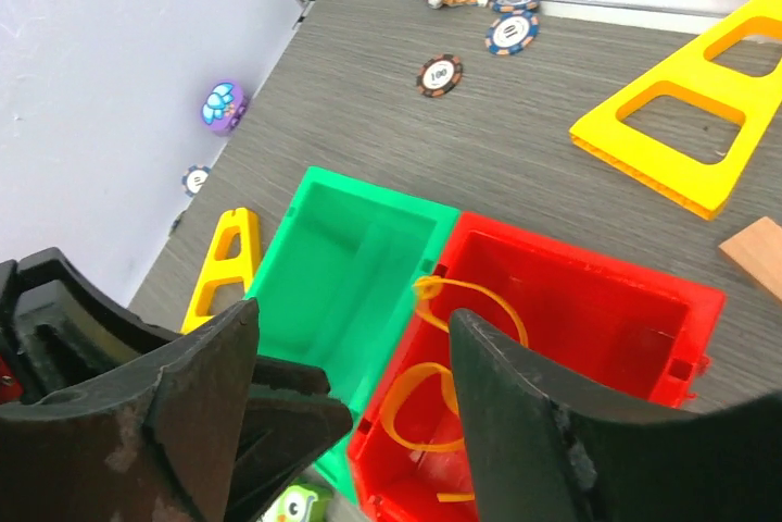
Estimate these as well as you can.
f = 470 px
How far does the red plastic bin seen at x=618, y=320 lie from the point of view of this shot? About 26.1 centimetres
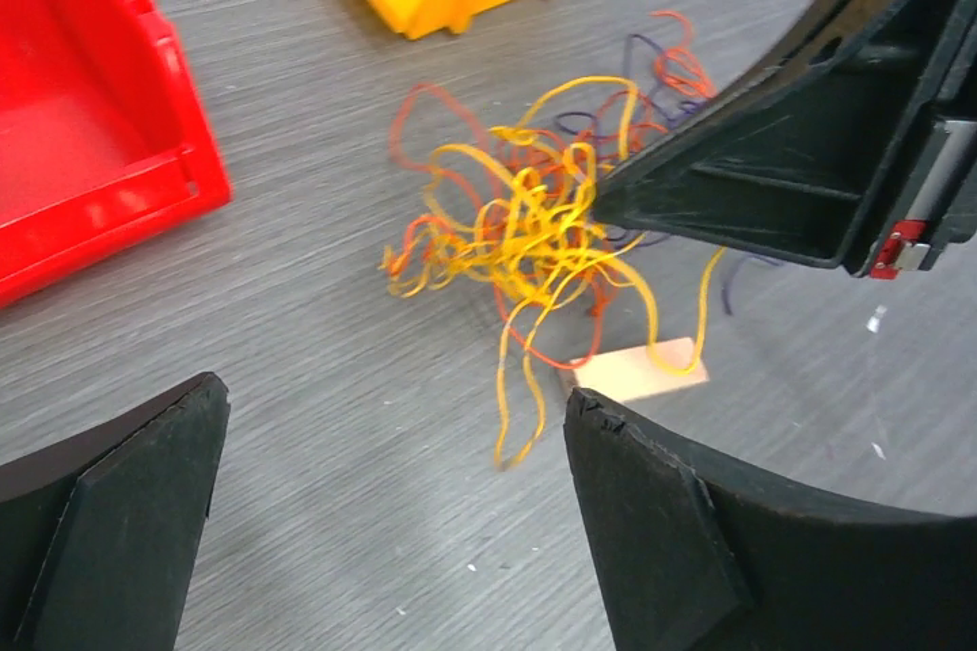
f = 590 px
How far does the red plastic bin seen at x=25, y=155 lie from the point of view of this shot? About 26.3 centimetres
